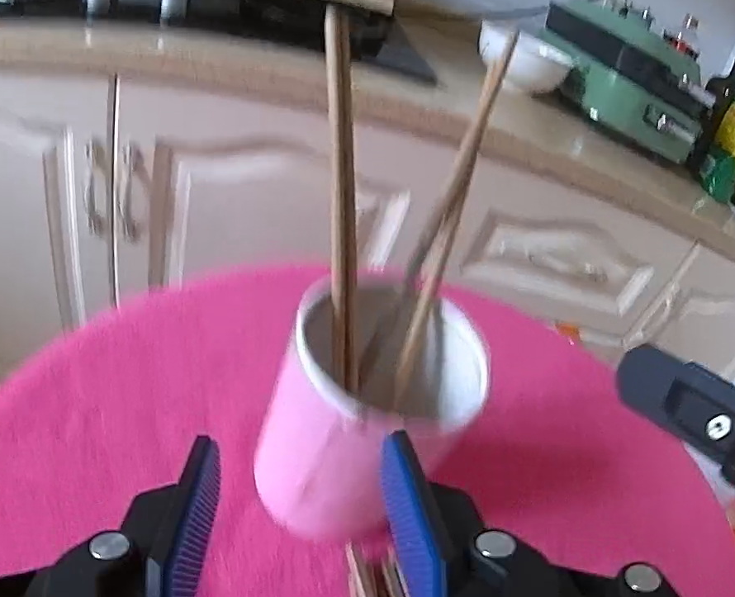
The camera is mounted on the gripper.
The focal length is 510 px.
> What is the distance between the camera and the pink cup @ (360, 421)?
17 cm, roughly.
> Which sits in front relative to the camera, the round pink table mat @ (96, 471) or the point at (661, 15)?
Closer: the round pink table mat @ (96, 471)
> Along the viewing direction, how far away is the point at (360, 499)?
That's 20 cm.
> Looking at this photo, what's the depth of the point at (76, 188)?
Estimated at 55 cm.
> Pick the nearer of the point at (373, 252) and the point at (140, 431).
The point at (140, 431), by the look of it.
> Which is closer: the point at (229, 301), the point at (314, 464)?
The point at (314, 464) is closer.
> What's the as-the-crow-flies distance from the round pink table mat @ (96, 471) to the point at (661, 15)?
134 cm
